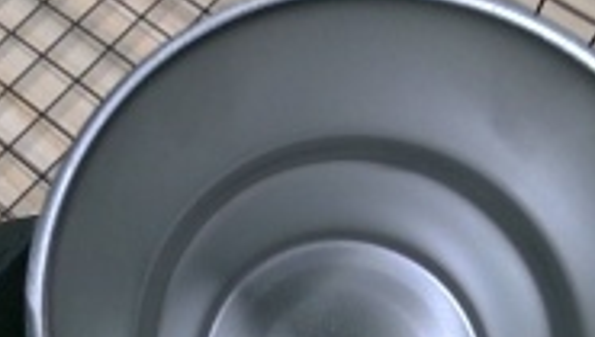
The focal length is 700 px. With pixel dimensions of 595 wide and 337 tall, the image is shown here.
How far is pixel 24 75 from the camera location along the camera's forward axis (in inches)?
7.40

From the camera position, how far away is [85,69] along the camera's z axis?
189mm

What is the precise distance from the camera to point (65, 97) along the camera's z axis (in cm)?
18.5

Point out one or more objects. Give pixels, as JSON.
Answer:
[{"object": "cup", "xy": [387, 296]}]

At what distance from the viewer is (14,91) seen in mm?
185
